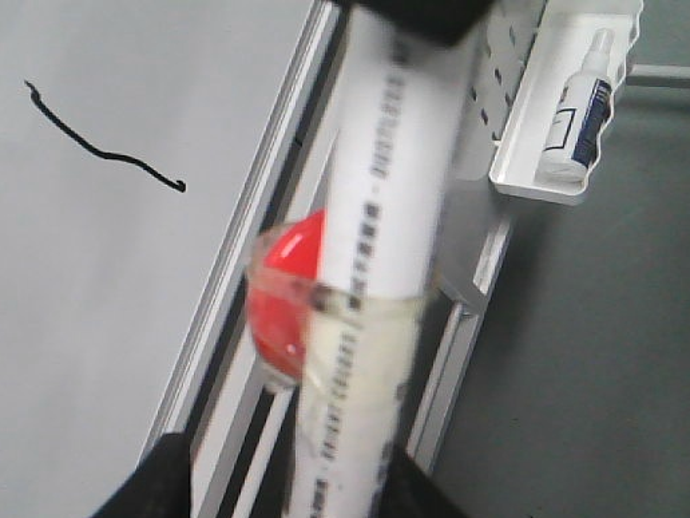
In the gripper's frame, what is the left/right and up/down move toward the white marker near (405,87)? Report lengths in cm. 1.3 cm to the right and 6.8 cm up
